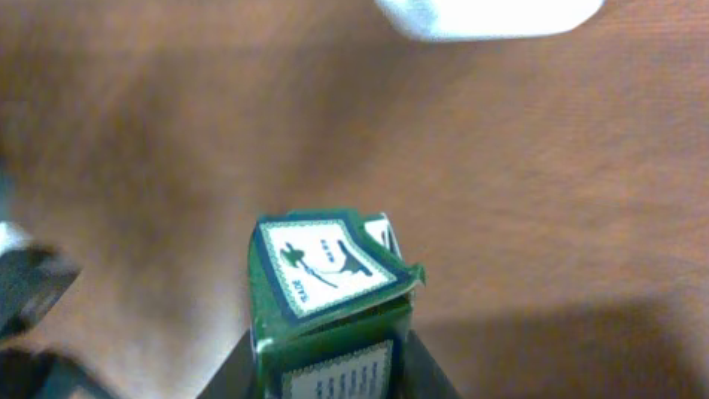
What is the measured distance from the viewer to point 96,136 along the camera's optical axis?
0.424 meters

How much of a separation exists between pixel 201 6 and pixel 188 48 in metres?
0.033

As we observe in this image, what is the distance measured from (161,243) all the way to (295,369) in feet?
1.100

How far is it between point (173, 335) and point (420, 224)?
22.0 centimetres

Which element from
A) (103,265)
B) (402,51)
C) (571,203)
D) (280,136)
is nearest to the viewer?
(571,203)

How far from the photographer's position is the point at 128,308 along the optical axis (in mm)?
393

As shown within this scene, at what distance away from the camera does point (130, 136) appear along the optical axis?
0.396 m

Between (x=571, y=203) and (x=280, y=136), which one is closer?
(x=571, y=203)

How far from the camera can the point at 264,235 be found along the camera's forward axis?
0.082m

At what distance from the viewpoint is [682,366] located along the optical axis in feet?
0.656

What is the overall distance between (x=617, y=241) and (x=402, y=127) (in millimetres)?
116

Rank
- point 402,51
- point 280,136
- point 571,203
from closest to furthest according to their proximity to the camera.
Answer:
point 571,203
point 402,51
point 280,136

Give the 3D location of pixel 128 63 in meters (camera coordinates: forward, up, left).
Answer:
(0.399, 0.117, 0.194)

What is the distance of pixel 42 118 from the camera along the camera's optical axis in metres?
0.478

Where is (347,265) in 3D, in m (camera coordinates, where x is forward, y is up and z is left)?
(0.078, -0.010, 0.001)

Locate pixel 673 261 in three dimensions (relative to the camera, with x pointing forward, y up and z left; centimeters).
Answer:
(20.1, -2.5, -12.8)

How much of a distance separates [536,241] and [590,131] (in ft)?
0.179

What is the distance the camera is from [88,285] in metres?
0.424

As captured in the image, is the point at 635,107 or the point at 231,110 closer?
the point at 635,107

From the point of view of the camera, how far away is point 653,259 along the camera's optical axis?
0.673 ft

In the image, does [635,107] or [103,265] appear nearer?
[635,107]

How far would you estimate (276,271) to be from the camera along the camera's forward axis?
0.246 ft

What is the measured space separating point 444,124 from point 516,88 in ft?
0.127
